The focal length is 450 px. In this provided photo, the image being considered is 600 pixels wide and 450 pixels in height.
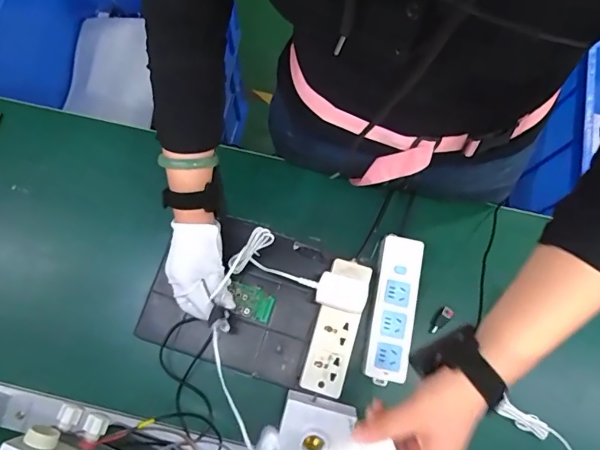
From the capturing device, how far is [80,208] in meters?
0.670

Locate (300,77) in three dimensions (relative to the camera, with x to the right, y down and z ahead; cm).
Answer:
(0.1, -16.9, 51.8)

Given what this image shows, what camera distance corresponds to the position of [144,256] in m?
0.691

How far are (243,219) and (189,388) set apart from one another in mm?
244

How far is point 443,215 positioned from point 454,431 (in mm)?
349

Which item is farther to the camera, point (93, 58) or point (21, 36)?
point (93, 58)

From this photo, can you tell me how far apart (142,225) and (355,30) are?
48.9 cm

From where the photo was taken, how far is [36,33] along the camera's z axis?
3.018ft

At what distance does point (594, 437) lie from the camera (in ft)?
2.901

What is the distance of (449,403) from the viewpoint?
37.8cm

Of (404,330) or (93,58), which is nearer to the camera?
(404,330)

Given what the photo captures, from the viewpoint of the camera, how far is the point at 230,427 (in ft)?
1.940

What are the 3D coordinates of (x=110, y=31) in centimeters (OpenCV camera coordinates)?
(-43.5, -44.2, 101.9)

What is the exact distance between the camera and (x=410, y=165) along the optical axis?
0.525 meters

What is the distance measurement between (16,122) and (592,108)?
1015 mm

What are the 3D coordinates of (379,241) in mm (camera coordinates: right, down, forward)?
(114, 24, 656)

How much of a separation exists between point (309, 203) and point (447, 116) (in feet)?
0.825

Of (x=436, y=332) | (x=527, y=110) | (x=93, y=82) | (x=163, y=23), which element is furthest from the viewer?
(x=93, y=82)

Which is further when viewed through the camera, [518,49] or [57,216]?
[57,216]

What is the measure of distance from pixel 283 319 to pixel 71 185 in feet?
1.245

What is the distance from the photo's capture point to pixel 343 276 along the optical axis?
1.919 feet

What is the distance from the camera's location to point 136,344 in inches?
26.02

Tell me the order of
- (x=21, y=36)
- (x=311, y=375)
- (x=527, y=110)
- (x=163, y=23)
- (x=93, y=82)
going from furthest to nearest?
(x=93, y=82) → (x=21, y=36) → (x=311, y=375) → (x=527, y=110) → (x=163, y=23)
